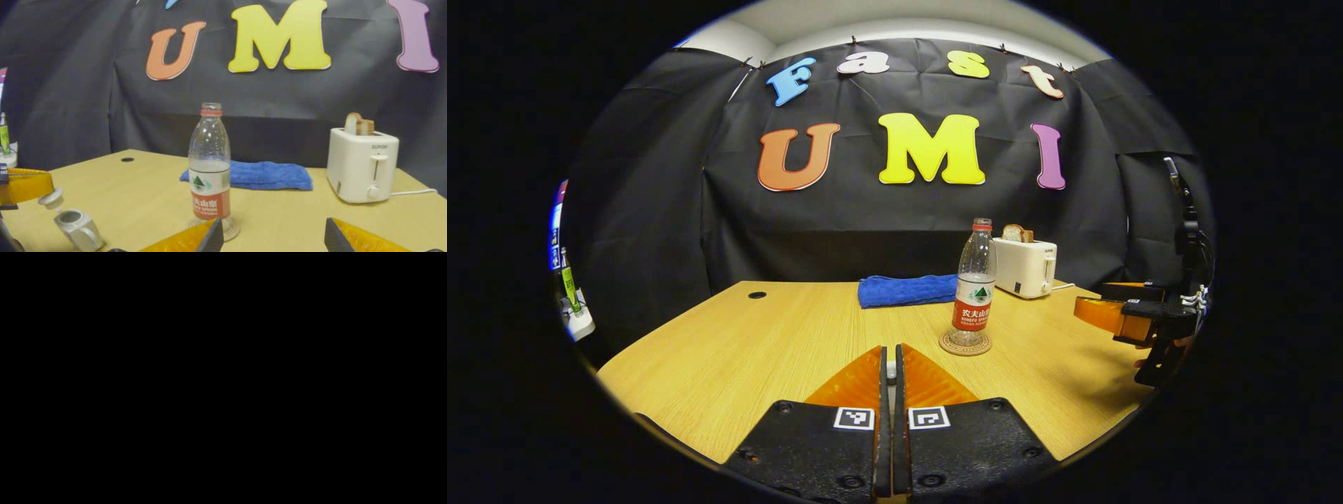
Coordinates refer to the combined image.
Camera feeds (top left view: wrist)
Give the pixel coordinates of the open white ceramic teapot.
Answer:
(79,229)

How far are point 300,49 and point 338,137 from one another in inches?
13.67

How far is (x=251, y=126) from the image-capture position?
0.69m

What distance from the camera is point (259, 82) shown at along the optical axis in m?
0.67

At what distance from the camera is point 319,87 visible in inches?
22.52

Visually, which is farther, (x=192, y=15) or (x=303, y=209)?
(x=192, y=15)

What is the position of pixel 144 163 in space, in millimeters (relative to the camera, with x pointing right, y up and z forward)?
(-284, -139, 696)

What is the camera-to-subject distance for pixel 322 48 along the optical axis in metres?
0.56

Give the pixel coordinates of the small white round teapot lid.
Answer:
[51,199]

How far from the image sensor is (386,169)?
31.2 centimetres

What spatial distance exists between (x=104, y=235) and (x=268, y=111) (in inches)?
23.05

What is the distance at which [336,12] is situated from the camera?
1.704 feet

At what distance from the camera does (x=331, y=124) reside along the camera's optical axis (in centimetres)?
56.4

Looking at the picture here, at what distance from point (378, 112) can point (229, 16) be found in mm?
663

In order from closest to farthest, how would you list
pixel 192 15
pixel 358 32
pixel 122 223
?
pixel 122 223 < pixel 358 32 < pixel 192 15

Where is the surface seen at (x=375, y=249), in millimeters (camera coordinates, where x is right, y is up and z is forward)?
(77, -74, 70)

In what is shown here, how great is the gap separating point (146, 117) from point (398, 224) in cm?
92.0

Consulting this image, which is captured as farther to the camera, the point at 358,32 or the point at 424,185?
the point at 358,32

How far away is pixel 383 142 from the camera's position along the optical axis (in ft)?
1.03

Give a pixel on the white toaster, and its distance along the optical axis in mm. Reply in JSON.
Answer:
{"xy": [363, 172], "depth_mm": 332}
